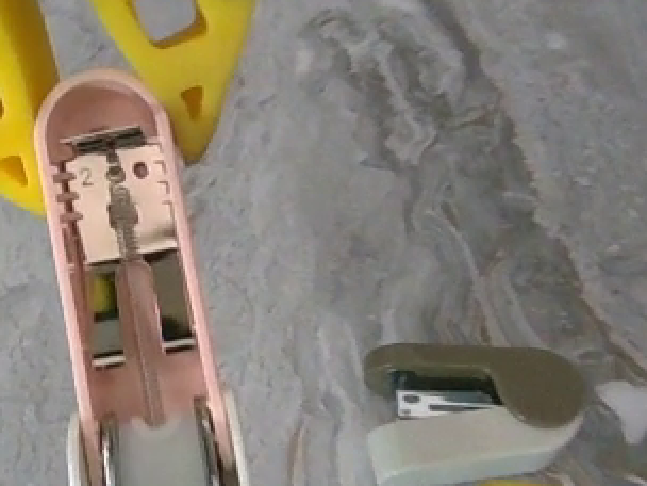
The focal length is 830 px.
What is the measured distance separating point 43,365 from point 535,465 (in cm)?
17.0

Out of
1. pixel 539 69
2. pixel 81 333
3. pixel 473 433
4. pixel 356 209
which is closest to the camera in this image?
pixel 81 333

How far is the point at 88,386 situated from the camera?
127 millimetres

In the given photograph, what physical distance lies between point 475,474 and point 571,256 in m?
0.10

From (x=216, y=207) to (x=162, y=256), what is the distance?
203mm

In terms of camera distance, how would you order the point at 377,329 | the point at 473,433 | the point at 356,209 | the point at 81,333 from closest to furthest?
the point at 81,333 < the point at 473,433 < the point at 377,329 < the point at 356,209

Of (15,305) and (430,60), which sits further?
(430,60)

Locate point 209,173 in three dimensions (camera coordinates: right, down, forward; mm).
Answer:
(-49, -29, 349)

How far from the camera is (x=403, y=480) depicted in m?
0.27

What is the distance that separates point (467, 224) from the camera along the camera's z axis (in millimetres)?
336

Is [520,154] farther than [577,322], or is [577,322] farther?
[520,154]

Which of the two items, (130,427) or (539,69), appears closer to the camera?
(130,427)

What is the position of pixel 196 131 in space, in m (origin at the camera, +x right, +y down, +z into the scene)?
(-0.021, -0.019, 0.137)

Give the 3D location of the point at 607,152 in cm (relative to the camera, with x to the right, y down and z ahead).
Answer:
(11.5, -3.8, 36.0)

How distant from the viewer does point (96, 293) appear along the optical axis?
13.5 centimetres

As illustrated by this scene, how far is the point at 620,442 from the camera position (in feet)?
0.94

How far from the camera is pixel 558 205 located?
1.124ft

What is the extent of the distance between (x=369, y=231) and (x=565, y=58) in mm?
133

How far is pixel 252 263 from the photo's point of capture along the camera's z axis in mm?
324

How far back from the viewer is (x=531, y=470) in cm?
27.7

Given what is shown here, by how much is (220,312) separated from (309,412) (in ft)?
0.17

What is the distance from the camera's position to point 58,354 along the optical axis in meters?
0.30

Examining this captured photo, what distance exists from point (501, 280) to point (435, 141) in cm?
7.1
